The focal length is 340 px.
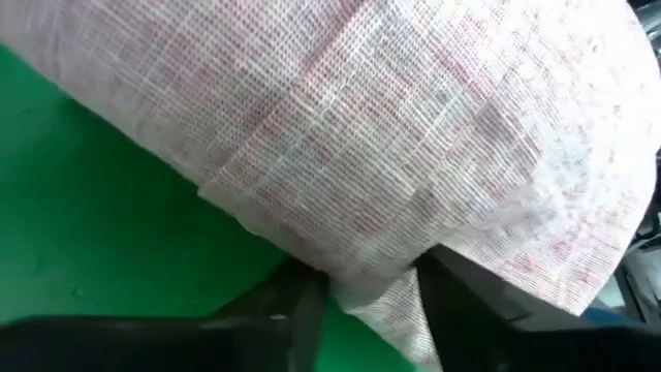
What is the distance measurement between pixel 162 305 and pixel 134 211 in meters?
0.034

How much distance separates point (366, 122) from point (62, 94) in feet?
0.386

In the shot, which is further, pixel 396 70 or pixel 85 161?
pixel 85 161

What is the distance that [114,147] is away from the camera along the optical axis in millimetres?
123

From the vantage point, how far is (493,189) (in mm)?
86

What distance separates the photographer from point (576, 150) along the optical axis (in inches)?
4.09

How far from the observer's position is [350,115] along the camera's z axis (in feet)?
0.233

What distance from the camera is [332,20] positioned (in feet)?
0.215

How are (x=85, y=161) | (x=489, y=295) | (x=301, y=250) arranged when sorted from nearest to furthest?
(x=489, y=295) → (x=301, y=250) → (x=85, y=161)

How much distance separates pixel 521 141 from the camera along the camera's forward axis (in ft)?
0.284

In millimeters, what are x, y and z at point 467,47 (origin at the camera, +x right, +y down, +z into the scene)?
(30, -32, 75)

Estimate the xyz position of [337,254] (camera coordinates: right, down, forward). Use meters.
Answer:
(0.001, 0.016, 0.084)

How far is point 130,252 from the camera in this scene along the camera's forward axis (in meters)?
0.110

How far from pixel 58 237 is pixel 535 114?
142 millimetres

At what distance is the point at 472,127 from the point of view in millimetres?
80

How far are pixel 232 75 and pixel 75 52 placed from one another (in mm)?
35

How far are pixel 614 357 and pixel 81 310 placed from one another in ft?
0.398

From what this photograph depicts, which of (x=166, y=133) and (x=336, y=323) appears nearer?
(x=166, y=133)

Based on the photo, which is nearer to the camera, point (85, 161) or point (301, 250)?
point (301, 250)

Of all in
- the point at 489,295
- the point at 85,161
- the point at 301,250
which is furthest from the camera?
the point at 85,161

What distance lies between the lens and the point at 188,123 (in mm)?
71

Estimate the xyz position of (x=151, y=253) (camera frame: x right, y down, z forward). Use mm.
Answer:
(-62, 22, 114)

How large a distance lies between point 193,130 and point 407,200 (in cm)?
5.1
